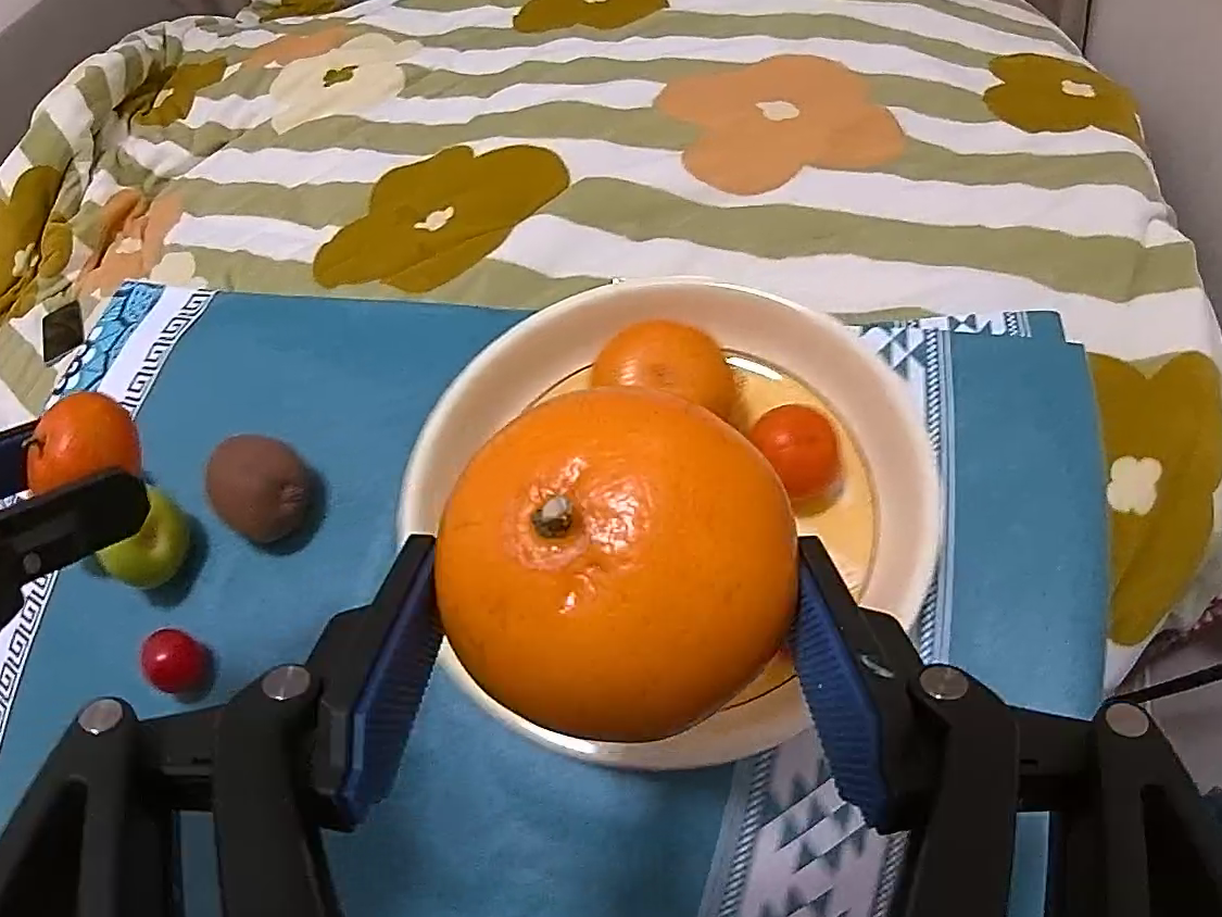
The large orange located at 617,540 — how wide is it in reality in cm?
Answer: 5.6 cm
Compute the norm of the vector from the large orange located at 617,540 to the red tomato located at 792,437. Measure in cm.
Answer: 16.3 cm
